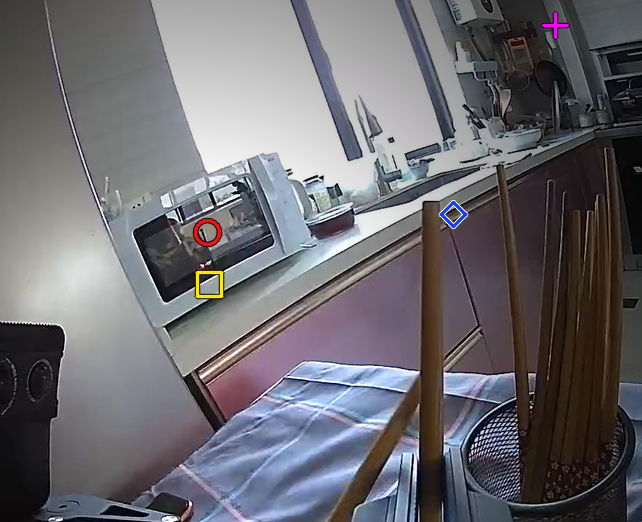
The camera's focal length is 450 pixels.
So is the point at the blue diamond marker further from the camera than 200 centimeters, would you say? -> No.
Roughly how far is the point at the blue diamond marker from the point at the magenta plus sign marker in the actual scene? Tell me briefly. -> Around 201.7 centimeters.
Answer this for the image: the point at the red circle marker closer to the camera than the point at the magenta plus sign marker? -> Yes.
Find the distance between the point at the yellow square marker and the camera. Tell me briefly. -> Looks like 93.8 centimeters.
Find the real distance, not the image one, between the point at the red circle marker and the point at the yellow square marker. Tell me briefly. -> ~11.0 centimeters
